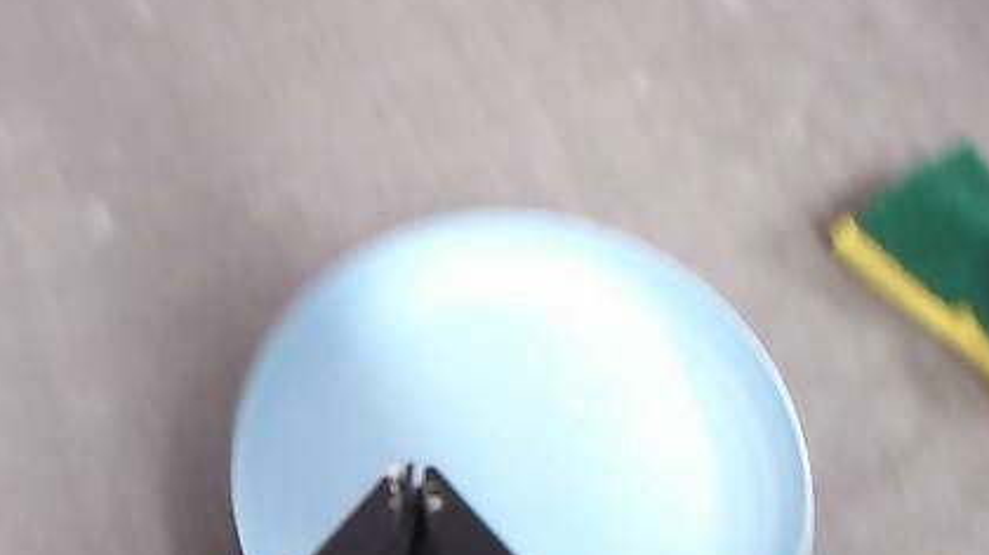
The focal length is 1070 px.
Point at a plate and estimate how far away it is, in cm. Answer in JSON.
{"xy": [523, 351], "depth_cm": 42.0}
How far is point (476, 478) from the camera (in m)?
0.392
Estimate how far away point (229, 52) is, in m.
0.520
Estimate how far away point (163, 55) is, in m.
0.519
